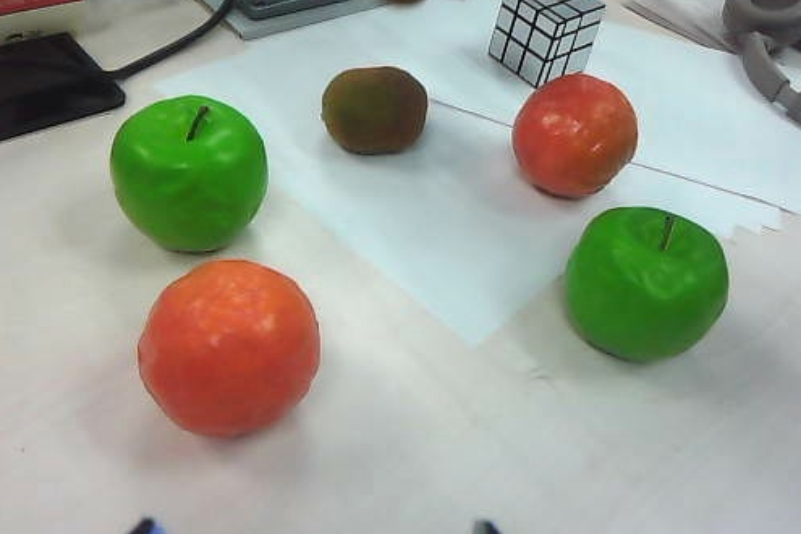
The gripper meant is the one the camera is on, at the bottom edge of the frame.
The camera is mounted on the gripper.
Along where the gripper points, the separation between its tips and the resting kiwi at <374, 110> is 38.0 centimetres.
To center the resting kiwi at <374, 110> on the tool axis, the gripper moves 0.3 centimetres to the left and 7.5 centimetres down.
